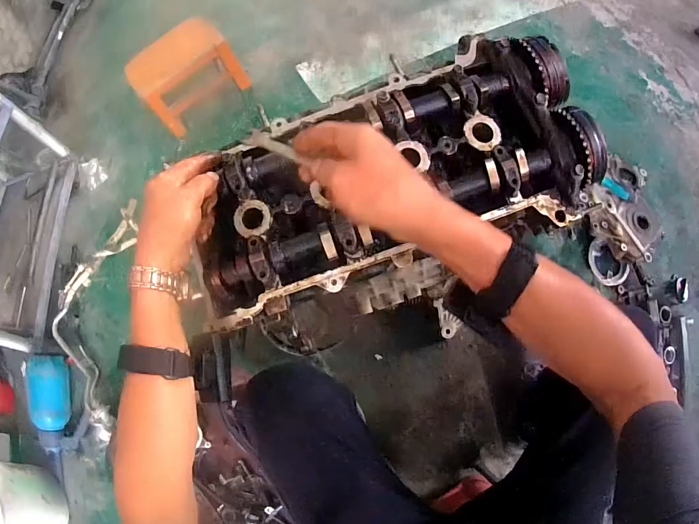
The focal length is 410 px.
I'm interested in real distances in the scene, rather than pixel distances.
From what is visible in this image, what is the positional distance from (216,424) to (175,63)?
100.7 centimetres

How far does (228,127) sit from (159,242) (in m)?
0.931

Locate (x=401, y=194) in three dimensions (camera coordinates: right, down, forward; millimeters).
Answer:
(35, -44, 263)

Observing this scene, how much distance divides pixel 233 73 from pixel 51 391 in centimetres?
109.6

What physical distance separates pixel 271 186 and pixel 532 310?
0.293 meters

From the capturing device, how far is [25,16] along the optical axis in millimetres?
1466

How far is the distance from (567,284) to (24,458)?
125.2cm

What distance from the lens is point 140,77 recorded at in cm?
98.4

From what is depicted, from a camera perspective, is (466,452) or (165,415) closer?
(165,415)

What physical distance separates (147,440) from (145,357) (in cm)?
7.2

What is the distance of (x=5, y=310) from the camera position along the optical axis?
0.900 m

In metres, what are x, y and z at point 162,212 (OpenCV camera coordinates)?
(-0.163, -0.045, 0.327)

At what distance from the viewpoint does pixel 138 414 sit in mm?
284

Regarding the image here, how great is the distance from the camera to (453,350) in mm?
846

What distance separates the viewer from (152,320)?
12.18 inches

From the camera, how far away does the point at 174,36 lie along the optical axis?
1.046 m

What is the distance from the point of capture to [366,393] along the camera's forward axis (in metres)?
0.849

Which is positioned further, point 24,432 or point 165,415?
point 24,432

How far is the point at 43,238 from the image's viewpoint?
978 millimetres

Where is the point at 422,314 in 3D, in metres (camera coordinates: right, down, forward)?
(0.163, 0.114, 0.875)
